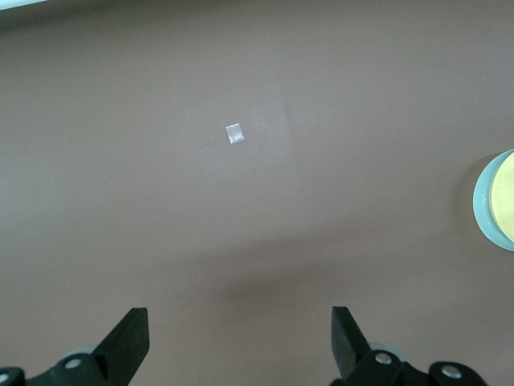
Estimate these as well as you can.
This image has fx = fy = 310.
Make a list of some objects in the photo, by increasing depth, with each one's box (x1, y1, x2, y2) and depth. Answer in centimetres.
blue and yellow bowl: [473, 149, 514, 252], 50.8 cm
small clear plastic square: [226, 123, 244, 144], 52.9 cm

